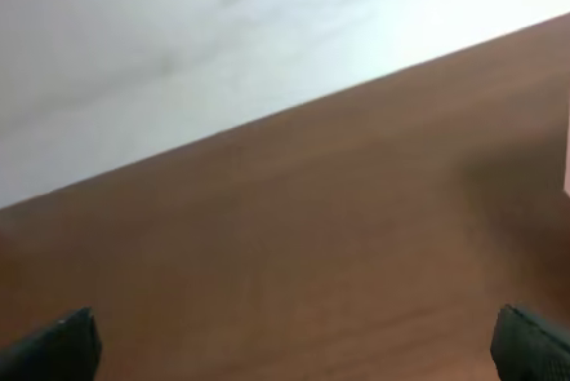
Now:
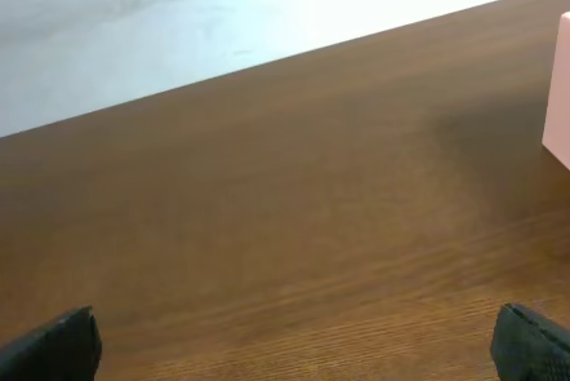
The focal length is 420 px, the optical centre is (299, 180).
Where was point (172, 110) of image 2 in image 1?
[205, 161]
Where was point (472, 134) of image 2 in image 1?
[494, 184]
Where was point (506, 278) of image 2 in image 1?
hidden
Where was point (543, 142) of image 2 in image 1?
[565, 190]
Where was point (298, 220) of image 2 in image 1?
[333, 277]
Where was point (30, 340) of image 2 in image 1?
on the gripper
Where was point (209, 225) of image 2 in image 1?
[250, 283]
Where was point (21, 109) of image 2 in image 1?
[66, 165]
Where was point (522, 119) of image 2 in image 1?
[543, 166]
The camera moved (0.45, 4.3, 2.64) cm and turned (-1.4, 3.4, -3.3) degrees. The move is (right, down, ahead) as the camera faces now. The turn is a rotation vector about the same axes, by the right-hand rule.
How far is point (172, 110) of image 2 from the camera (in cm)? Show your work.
Same point in image 1: (205, 161)
Lens distortion: small
Without the rotation = (205, 161) rotated by (1.4, -3.4, 3.3) degrees = (180, 144)
Disparity in y = 144 - 110 = 34 px
Pixels from centre = 144 - 180 = -36 px
Depth = (focal length × move down - pixels from centre × move ahead) / disparity = (420 × 4.3 - (-36) × 2.64) / 34 = (1806 - (-95.04)) / 34 = 1901.04 / 34 = 55.9 cm
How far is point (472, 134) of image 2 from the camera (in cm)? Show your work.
Same point in image 1: (494, 184)
Lens distortion: small
Without the rotation = (494, 184) rotated by (1.4, -3.4, 3.3) degrees = (464, 184)
Disparity in y = 184 - 134 = 50 px
Pixels from centre = 184 - 180 = 4 px
Depth = (focal length × move down - pixels from centre × move ahead) / disparity = (420 × 4.3 - 4 × 2.64) / 50 = (1806 - 10.56) / 50 = 1795.44 / 50 = 35.9 cm
